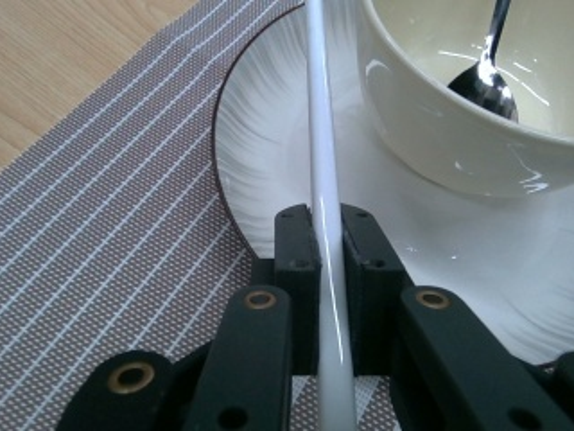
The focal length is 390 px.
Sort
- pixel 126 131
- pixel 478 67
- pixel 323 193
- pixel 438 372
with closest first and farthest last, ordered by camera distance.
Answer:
pixel 438 372 < pixel 323 193 < pixel 478 67 < pixel 126 131

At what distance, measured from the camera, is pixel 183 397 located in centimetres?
6.1

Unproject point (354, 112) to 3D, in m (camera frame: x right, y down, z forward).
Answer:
(0.033, -0.051, 0.191)

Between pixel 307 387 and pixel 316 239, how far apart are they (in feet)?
0.214

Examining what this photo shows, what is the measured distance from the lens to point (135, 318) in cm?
15.0

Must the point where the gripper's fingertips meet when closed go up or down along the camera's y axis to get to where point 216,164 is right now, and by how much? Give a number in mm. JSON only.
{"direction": "up", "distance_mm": 25}

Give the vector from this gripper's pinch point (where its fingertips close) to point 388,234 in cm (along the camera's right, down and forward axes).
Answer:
(3.4, 0.2, 5.1)

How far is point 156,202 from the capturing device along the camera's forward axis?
172mm

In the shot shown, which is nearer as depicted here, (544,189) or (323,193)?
(323,193)

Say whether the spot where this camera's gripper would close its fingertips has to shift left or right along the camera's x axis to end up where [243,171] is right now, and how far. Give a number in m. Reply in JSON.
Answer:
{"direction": "left", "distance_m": 0.026}

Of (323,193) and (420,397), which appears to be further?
(323,193)

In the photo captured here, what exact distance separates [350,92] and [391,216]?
0.229 ft

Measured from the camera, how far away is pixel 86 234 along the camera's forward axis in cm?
16.5

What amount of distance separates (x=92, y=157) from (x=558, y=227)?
0.687ft

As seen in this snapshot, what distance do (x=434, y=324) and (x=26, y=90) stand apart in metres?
0.222

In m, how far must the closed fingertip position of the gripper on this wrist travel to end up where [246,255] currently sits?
0.058

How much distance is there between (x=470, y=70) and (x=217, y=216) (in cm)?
12.4

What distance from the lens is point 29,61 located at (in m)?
0.206

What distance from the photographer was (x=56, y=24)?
8.62 inches

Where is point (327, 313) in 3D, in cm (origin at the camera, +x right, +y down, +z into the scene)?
(0.9, 2.1, 8.3)

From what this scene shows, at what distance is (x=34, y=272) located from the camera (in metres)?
0.157

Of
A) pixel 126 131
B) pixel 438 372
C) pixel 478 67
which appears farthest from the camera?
pixel 126 131

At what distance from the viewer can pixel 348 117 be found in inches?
7.45

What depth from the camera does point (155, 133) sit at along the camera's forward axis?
0.188m

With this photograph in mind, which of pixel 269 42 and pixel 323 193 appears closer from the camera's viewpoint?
pixel 323 193

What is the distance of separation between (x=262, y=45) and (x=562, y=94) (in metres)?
0.132

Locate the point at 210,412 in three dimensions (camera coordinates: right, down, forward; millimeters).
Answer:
(-9, 24, 48)
